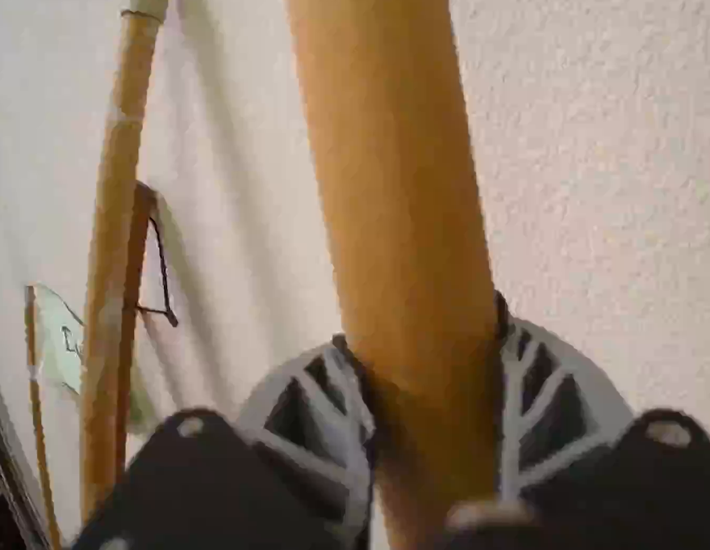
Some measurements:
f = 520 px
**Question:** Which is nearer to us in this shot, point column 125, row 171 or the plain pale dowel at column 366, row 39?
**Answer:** plain pale dowel at column 366, row 39

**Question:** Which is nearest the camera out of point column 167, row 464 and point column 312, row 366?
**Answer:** point column 167, row 464

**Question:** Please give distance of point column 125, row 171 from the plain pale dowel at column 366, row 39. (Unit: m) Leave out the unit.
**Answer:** 0.298

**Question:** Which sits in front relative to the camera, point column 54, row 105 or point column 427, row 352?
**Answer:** point column 427, row 352

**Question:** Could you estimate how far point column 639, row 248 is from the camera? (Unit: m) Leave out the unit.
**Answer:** 0.220

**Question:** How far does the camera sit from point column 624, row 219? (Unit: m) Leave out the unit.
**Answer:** 0.220

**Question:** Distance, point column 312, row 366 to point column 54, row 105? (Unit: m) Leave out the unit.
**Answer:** 0.533

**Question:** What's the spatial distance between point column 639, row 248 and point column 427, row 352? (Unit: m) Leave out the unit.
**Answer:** 0.165

